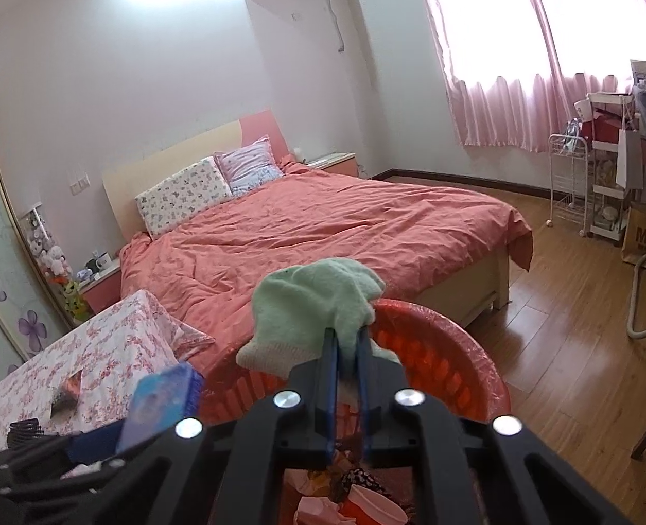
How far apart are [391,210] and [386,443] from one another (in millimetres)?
1170

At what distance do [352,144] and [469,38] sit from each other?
5.068 feet

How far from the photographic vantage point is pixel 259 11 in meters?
2.124

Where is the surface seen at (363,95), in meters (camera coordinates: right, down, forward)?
(0.384, -1.675, 2.855)

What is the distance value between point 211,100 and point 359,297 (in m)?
2.667

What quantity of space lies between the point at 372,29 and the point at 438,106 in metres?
1.068

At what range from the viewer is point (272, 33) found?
2262mm

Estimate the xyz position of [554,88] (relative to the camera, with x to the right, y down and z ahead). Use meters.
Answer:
(1.403, -1.088, 1.343)

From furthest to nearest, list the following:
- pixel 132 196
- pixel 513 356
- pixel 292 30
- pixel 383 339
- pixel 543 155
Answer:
pixel 292 30
pixel 132 196
pixel 543 155
pixel 513 356
pixel 383 339

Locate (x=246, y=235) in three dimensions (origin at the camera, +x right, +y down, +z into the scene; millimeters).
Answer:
(-360, -126, 1455)

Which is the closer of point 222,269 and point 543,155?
point 222,269

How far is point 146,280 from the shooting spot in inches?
53.25

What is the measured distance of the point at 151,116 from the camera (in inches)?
80.08

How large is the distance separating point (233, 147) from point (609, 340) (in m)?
2.646

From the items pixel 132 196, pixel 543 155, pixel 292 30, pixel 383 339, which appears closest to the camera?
pixel 383 339

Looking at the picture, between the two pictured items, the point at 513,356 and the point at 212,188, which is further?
the point at 212,188

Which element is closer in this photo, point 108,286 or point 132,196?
point 108,286

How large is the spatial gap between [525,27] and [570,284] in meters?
1.628

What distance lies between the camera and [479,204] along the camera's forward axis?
3.290 ft

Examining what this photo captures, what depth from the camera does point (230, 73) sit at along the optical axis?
222.6cm

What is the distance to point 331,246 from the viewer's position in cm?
103.1

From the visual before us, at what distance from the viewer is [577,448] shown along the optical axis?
1.841 ft

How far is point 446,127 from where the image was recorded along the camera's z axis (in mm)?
2375
